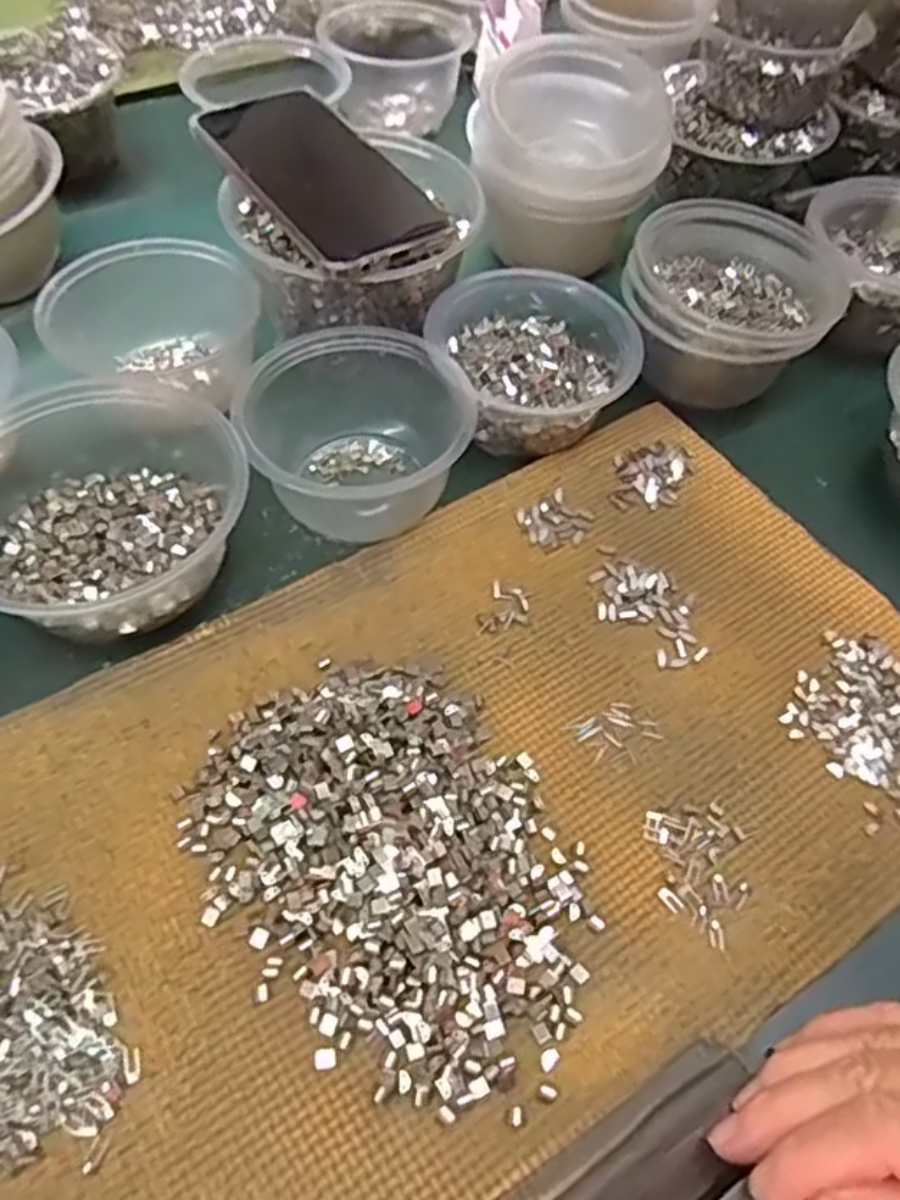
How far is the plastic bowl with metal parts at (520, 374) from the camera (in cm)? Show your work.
Opposite edges: (425, 339), (642, 339)
Physical size ≈ 12.2 cm
Apparent size = 642 - 425 = 217 px
Focal length ≈ 840 px
Distance from the camera = focal length · physical size / apparent size = 840 · 12.2 / 217 = 47.2 cm
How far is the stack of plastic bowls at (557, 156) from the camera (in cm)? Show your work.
Opposite edges: (572, 33), (572, 275)
Physical size ≈ 15.7 cm
Apparent size = 275 - 33 = 242 px
Distance from the camera = focal length · physical size / apparent size = 840 · 15.7 / 242 = 54.5 cm
